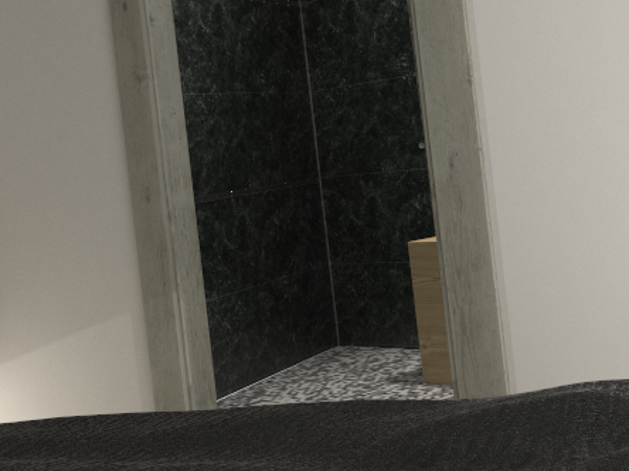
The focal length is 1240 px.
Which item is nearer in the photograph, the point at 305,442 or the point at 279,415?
the point at 305,442

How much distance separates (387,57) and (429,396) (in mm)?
2227

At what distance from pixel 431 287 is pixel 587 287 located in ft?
8.38

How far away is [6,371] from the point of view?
5.36 metres

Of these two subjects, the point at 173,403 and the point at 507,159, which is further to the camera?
the point at 173,403

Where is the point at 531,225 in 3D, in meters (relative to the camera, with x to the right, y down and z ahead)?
(0.67, -0.02, 3.88)

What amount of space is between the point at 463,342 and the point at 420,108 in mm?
3355

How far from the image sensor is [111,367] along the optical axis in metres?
5.02

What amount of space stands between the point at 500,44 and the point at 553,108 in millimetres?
265

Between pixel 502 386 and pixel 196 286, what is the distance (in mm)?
1350

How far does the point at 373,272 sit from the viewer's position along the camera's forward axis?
778 centimetres

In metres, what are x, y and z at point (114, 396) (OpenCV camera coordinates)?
(-0.72, 0.59, 5.03)

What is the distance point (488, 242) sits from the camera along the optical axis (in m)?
3.95

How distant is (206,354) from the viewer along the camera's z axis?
4.89 m

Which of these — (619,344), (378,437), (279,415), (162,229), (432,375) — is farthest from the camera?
(432,375)

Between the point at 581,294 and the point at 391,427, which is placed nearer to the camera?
the point at 391,427

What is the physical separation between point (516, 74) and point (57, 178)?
201 centimetres

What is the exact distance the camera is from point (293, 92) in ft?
25.8

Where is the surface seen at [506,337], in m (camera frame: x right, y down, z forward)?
(0.60, 0.33, 3.97)

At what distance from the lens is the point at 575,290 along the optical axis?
3.84 metres

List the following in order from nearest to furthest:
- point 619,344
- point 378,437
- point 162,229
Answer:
point 378,437 < point 619,344 < point 162,229

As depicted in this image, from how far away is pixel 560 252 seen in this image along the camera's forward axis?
3.85m

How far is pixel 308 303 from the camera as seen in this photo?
7.85 meters
